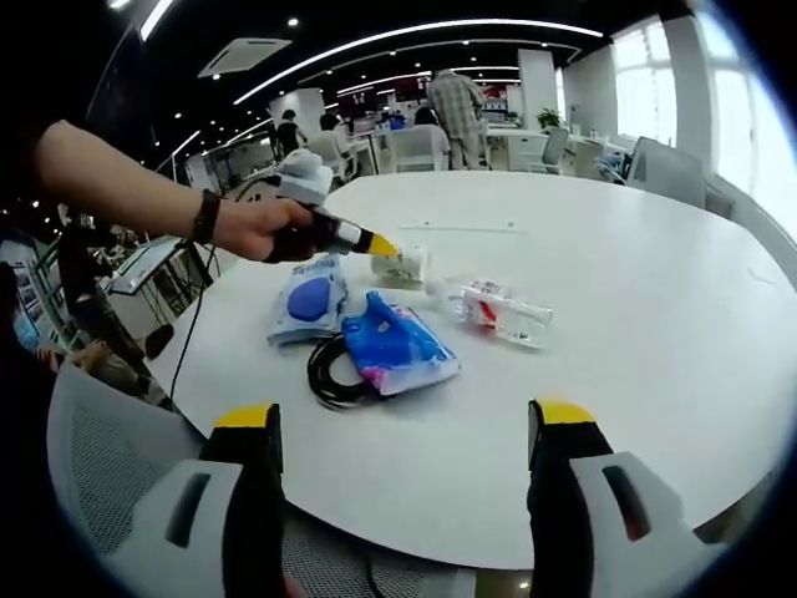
What gripper opening do I need for the blue pouch located at [396, 354]? (in inches)
3.3 in
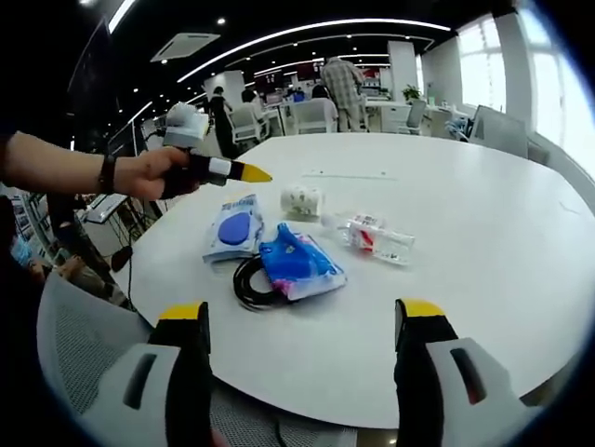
What gripper opening do I need for the small white roll located at [302, 200]? (in inches)
2.2 in
